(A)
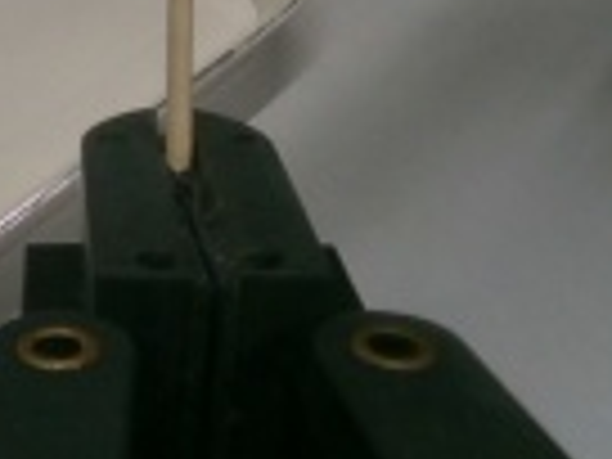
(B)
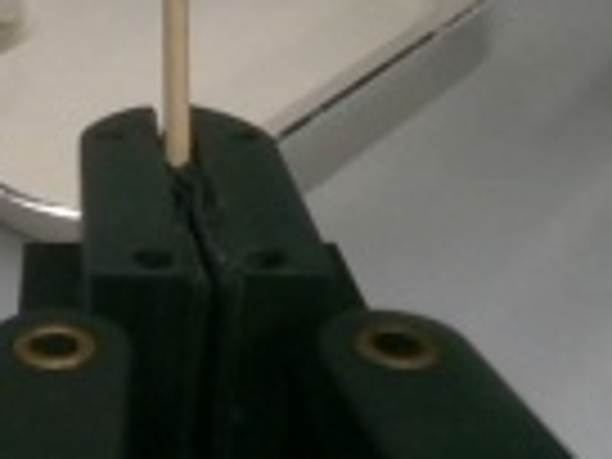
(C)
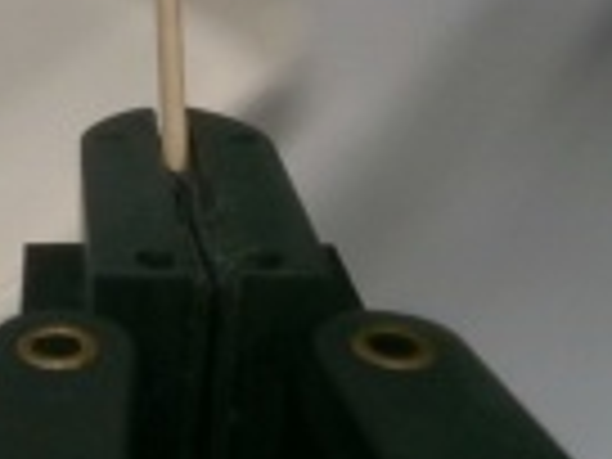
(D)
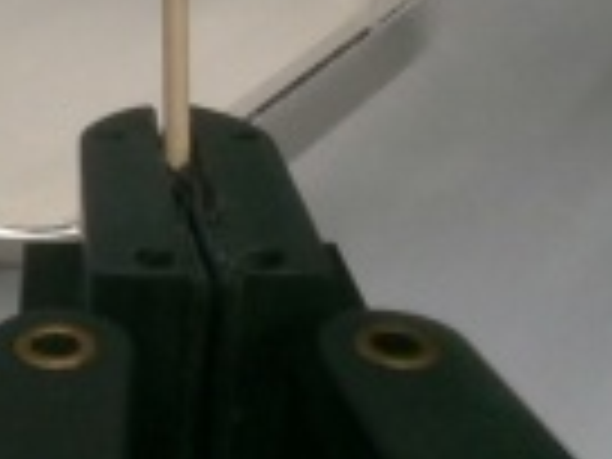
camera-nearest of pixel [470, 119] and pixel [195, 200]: pixel [195, 200]
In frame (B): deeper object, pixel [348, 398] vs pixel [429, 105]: pixel [429, 105]
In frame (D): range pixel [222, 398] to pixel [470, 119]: 16 cm
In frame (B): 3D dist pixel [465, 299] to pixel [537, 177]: 4 cm
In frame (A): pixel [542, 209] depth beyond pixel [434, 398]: 15 cm
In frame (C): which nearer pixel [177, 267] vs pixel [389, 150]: pixel [177, 267]
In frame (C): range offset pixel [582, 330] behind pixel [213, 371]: 14 cm
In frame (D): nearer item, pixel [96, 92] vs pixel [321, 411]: pixel [321, 411]
